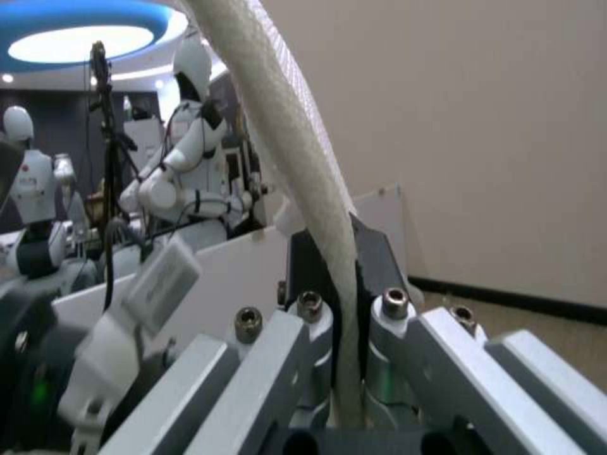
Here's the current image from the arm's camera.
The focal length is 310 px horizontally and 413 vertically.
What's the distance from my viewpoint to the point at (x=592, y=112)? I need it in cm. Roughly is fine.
Somewhere near 97 cm.
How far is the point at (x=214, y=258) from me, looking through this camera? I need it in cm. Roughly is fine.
Depth: 87 cm.
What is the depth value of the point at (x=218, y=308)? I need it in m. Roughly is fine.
Approximately 0.88 m.
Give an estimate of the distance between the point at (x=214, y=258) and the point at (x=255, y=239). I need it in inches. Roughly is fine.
Looks like 5 in.
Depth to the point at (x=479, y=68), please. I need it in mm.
About 1168 mm.
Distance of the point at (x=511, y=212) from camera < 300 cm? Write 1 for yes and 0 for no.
1
